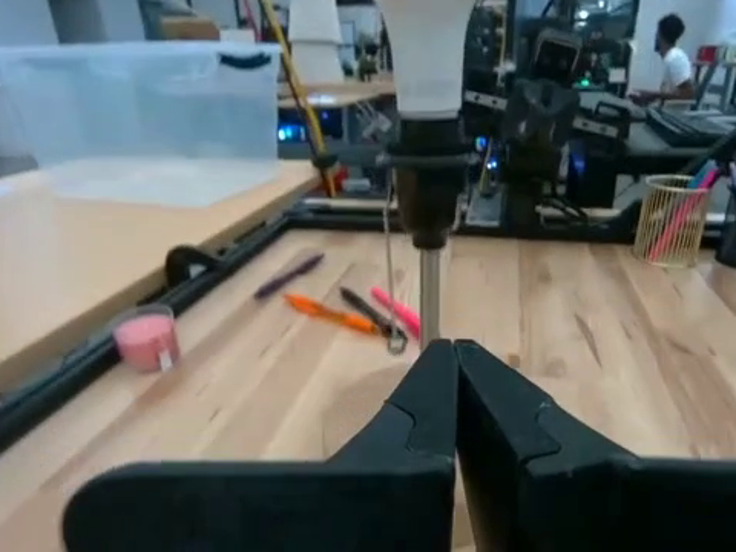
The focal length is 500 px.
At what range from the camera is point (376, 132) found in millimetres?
2489

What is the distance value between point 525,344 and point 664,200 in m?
0.29

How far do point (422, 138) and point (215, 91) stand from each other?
2.326 feet

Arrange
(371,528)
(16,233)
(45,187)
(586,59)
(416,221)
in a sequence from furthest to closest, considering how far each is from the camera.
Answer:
(45,187), (16,233), (586,59), (416,221), (371,528)

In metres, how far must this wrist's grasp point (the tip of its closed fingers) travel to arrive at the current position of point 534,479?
0.05

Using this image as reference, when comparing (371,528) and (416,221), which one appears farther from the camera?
(416,221)

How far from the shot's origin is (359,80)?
8.053 feet

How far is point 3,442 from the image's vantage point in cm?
37.5

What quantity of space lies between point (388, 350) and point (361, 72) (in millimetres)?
2313

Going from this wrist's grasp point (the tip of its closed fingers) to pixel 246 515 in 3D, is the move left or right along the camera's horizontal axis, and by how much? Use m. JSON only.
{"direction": "left", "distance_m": 0.028}

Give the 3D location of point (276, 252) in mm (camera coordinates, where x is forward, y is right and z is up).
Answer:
(701, -124, 33)

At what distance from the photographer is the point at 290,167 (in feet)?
3.84

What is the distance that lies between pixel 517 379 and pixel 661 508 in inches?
1.88

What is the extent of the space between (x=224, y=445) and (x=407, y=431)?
1.106 feet

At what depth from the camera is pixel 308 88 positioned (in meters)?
2.35

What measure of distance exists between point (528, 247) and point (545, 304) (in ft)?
0.57

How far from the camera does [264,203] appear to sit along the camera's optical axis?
901 millimetres

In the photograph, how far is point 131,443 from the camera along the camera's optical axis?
37.6 cm

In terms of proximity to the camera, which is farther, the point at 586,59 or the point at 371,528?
the point at 586,59

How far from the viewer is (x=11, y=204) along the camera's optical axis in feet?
3.21

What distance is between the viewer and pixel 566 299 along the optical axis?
52.3 centimetres

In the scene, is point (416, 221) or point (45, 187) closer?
point (416, 221)

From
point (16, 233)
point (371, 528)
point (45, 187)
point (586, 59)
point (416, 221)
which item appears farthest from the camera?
point (45, 187)

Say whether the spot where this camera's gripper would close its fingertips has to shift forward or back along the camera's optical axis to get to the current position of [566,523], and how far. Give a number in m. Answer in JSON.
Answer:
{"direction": "back", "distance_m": 0.062}

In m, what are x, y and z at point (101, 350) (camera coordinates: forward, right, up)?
(0.456, -0.233, -0.066)

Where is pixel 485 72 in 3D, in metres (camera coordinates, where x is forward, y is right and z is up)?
(0.570, 0.138, 0.237)

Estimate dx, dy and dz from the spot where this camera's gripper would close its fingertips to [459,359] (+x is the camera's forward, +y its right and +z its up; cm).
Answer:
(-1.7, -0.3, 0.5)
